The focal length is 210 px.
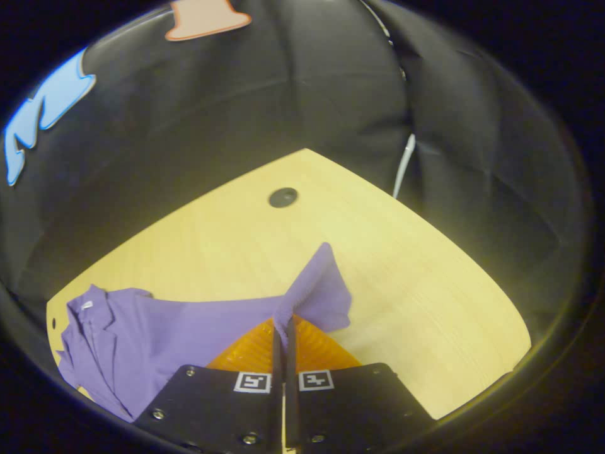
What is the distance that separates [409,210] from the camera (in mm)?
268

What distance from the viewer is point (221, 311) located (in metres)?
0.21

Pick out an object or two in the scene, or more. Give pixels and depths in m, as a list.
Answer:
- purple garment (162, 335): 0.181 m
- wooden table (413, 265): 0.209 m

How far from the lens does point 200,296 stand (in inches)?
8.99

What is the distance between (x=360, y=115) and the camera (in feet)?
1.31

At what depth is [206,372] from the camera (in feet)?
0.18

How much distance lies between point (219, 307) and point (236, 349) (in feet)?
0.47

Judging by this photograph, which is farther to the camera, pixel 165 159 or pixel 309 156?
pixel 309 156

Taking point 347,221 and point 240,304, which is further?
point 347,221

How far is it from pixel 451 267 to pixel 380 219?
123 millimetres

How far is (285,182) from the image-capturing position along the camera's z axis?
0.37 m

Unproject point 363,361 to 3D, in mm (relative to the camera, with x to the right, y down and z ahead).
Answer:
(62, 143, 146)

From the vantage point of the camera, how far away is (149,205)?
0.36 meters

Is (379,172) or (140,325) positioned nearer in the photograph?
(140,325)

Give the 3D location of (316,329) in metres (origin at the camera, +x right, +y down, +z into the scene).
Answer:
(0.010, 0.073, 0.113)

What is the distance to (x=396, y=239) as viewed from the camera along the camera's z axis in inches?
9.44

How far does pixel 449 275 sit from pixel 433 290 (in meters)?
0.03

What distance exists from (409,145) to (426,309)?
0.44 metres
